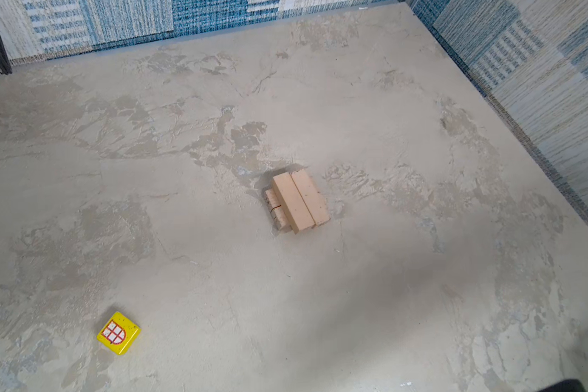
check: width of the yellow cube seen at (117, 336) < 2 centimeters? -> No
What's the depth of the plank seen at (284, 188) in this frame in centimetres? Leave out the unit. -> 36.9
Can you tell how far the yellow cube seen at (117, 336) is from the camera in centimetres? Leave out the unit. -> 28.2
